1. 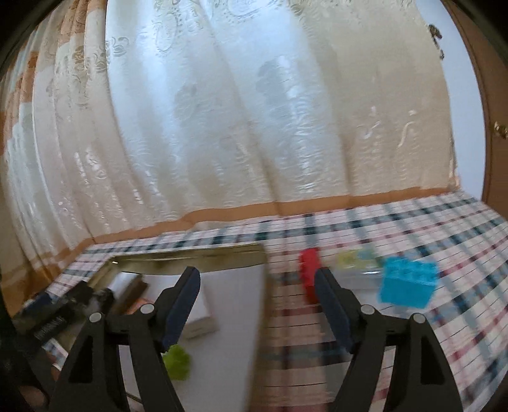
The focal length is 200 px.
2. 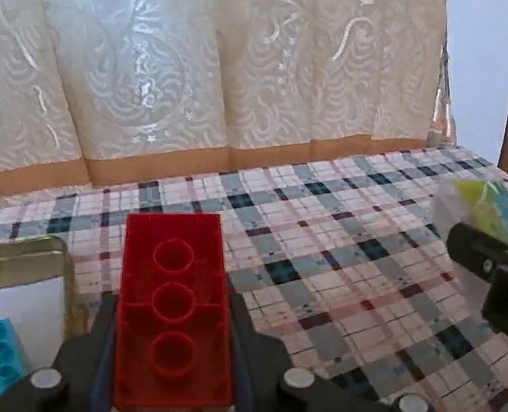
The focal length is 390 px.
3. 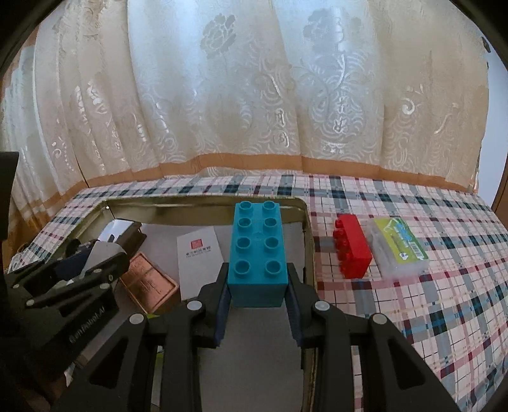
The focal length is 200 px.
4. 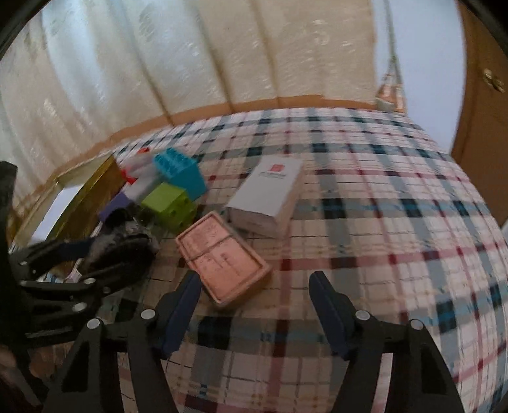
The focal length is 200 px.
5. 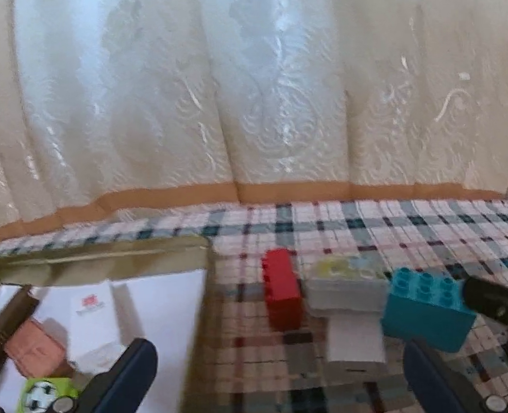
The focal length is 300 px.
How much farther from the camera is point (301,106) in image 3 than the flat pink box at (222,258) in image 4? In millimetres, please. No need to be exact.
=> 137
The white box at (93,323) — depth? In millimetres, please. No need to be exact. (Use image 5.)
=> 174
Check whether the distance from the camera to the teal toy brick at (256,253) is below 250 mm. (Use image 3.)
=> Yes
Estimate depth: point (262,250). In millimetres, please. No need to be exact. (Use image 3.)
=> 108
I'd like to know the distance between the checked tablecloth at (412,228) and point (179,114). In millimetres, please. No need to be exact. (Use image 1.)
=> 484
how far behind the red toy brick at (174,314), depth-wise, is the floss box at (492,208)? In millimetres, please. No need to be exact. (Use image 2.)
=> 74
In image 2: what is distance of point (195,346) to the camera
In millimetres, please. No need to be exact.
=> 97
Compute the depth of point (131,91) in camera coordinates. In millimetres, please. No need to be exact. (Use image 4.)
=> 340
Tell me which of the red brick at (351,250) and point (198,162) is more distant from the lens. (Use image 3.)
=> point (198,162)
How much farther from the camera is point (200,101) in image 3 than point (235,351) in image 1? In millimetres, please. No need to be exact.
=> 139
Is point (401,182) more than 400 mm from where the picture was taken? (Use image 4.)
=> No
